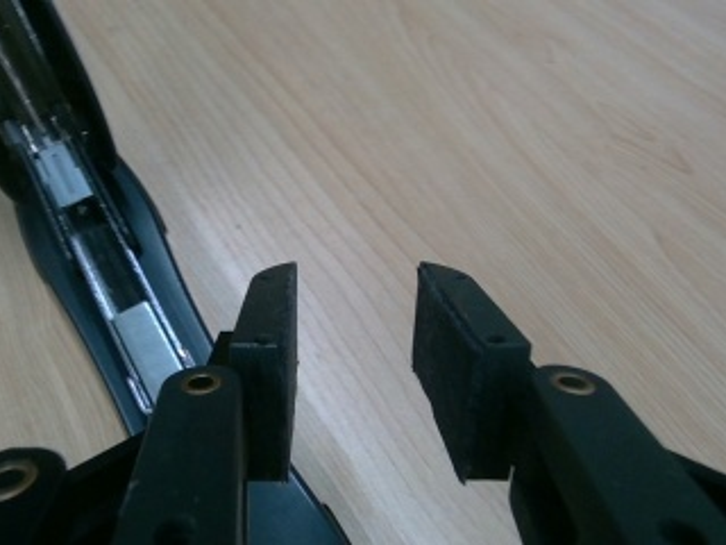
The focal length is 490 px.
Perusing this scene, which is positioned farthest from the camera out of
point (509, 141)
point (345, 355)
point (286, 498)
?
point (509, 141)

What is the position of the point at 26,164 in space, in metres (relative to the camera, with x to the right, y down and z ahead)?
(-0.125, -0.040, 0.171)

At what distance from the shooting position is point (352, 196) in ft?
0.78

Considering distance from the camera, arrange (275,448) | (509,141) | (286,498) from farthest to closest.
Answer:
(509,141), (286,498), (275,448)

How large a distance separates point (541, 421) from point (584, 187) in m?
0.22

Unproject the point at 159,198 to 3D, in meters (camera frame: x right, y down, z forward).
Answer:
(-0.094, -0.034, 0.221)

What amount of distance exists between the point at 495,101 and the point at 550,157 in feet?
0.15

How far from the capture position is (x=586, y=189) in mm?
257

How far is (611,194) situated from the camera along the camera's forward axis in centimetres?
25.8

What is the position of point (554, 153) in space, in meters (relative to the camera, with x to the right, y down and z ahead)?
(0.100, -0.062, 0.268)

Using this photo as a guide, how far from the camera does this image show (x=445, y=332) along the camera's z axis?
8.6cm

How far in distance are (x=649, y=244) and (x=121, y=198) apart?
9.40 inches

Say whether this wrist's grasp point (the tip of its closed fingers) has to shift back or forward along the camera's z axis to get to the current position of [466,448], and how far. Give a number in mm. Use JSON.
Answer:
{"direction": "back", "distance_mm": 33}

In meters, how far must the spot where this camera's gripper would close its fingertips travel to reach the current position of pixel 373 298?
0.10

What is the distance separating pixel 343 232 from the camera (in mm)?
225

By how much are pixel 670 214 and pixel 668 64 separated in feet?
0.40

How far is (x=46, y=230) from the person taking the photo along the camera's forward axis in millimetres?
187

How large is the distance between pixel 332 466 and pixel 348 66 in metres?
0.21

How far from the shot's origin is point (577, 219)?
0.25 metres

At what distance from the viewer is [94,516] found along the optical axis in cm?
5.8

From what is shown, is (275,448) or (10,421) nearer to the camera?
(275,448)

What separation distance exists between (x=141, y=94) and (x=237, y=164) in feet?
0.24

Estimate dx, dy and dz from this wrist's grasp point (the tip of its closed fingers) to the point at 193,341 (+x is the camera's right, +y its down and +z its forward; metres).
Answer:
(-0.053, 0.016, 0.043)

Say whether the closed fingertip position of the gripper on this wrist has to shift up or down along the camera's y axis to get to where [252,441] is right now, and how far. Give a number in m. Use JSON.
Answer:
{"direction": "down", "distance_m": 0.020}

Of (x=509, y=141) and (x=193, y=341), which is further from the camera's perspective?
(x=509, y=141)

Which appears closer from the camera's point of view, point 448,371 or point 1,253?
point 448,371

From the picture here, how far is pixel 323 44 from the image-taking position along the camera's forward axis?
0.29 m
